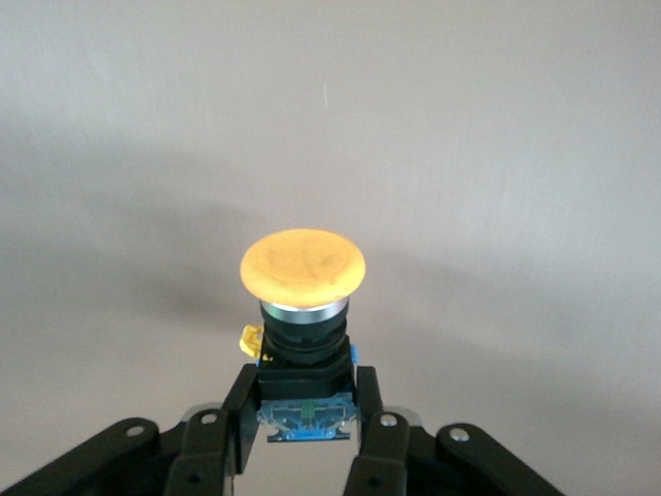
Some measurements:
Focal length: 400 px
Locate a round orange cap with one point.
(x=304, y=266)
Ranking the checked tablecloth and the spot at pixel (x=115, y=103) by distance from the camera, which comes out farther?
I can't find the checked tablecloth in this picture.
